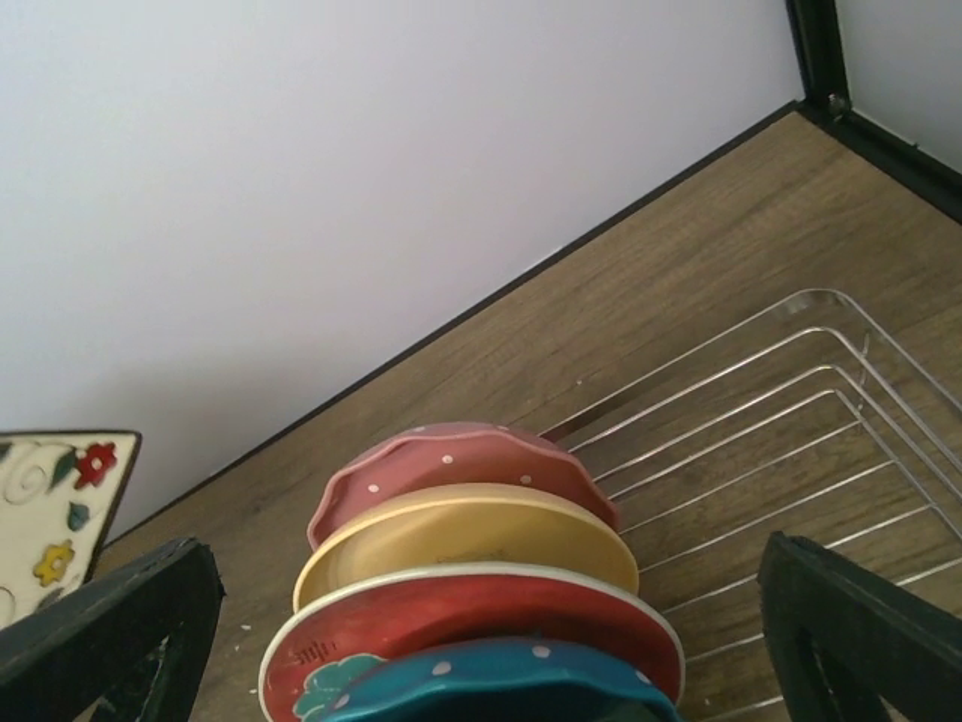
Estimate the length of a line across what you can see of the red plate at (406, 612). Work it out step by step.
True size ≈ 18.5 cm
Opposite edges: (267, 648), (671, 627)
Size in the image = √((671 - 267)² + (648 - 627)²) = 405 px
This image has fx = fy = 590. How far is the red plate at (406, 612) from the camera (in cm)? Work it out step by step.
Depth = focal length · true size / size in the image = 590 · 18.5 / 405 = 27.0 cm
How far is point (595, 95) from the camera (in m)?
0.565
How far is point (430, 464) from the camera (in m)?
0.347
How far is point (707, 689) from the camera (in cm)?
34.8
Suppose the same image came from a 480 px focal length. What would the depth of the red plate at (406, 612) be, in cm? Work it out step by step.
Depth = focal length · true size / size in the image = 480 · 18.5 / 405 = 21.9 cm
